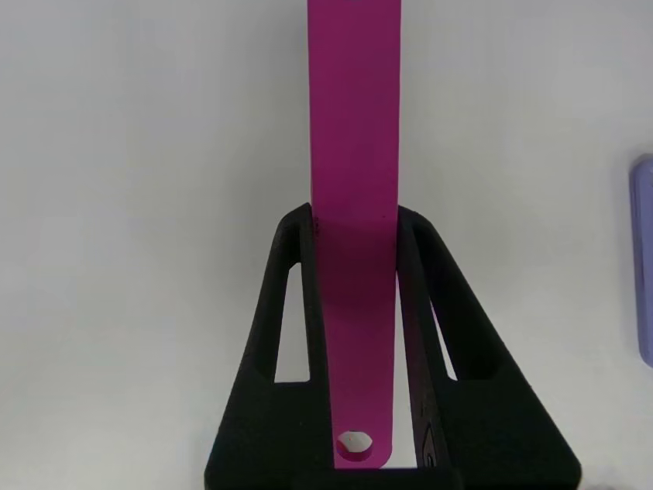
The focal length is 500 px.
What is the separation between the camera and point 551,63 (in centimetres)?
21.6

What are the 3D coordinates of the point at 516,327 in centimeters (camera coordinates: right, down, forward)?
(8.1, 3.5, 21.5)

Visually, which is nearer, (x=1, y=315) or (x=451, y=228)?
(x=451, y=228)

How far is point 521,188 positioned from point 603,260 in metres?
0.045

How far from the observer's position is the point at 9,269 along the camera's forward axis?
238mm

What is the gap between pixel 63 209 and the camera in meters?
0.236

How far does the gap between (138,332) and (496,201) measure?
17.2 centimetres

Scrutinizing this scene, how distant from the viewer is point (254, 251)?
0.744 ft

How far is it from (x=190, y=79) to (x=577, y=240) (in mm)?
187

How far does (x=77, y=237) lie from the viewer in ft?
0.773

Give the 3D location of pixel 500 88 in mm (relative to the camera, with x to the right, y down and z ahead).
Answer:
(76, -68, 218)

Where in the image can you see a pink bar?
(355, 163)

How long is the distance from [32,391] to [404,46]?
23.7 cm

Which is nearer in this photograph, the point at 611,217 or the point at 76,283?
the point at 611,217

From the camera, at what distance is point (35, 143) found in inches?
9.39

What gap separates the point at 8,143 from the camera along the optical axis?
24.0cm

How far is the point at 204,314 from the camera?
0.228m
